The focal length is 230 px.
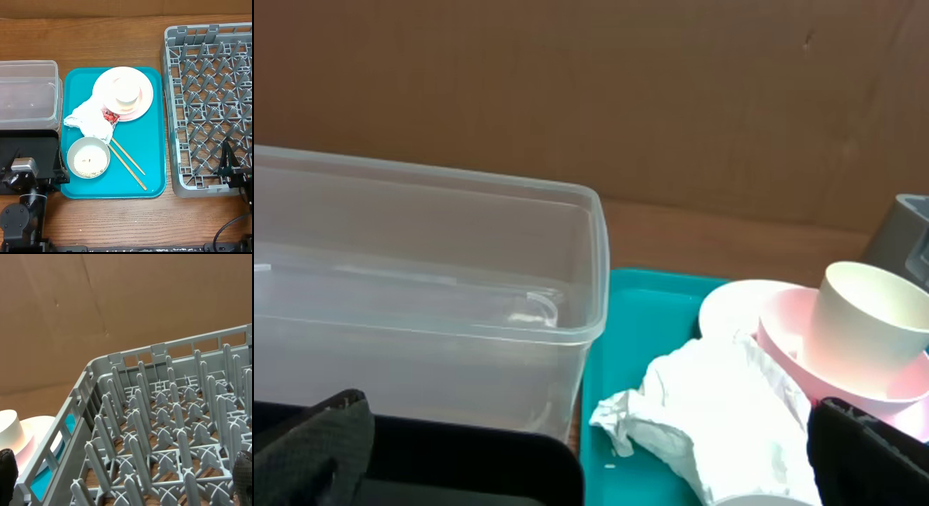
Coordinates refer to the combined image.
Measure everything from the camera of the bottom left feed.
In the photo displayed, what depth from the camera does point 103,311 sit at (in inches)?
22.55

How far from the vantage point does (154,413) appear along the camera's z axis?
1.341 feet

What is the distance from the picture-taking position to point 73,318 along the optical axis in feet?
1.94

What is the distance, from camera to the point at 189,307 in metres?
0.54

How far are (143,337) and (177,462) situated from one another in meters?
0.37

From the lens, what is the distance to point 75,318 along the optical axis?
1.943ft

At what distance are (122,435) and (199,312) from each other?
353mm

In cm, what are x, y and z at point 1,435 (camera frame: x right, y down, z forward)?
(-18.3, 8.2, 33.0)

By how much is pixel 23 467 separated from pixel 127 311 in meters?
0.41

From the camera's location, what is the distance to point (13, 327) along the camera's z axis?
0.63 metres

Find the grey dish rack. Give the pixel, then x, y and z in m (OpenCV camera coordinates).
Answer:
(218,415), at (0.116, 0.045, 0.288)

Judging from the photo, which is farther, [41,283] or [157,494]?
[41,283]

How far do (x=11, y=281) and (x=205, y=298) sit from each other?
484mm

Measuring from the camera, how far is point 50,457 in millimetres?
274

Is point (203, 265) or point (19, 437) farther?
point (203, 265)

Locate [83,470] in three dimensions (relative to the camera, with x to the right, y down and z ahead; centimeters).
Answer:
(-6.3, 13.3, 33.3)

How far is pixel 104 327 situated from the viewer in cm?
59.3
